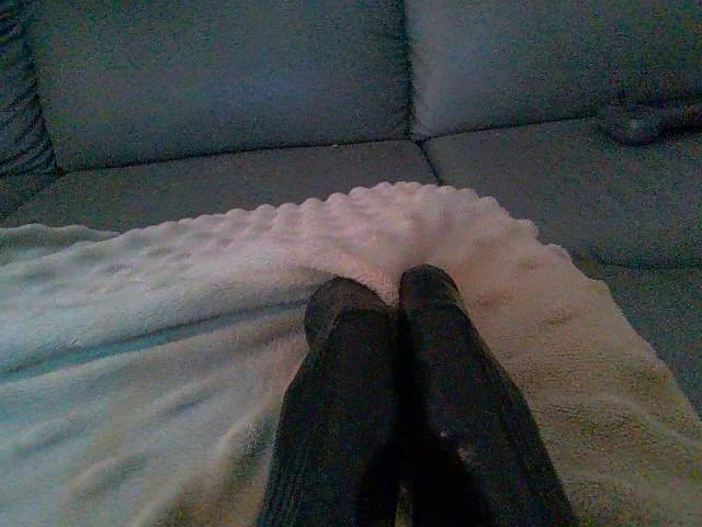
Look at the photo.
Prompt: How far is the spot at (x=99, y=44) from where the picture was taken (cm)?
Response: 61.4 centimeters from the camera.

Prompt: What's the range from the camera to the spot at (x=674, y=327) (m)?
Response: 0.328 meters from the camera.

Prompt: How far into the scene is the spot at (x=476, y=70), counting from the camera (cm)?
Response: Its depth is about 61.8 centimeters.

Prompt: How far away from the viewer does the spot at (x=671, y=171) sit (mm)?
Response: The camera is 488 millimeters from the spot at (x=671, y=171).

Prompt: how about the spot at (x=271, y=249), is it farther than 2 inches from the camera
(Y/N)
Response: Y

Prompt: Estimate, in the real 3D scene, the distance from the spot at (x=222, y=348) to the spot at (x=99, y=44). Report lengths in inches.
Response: Somewhere around 26.9 inches.

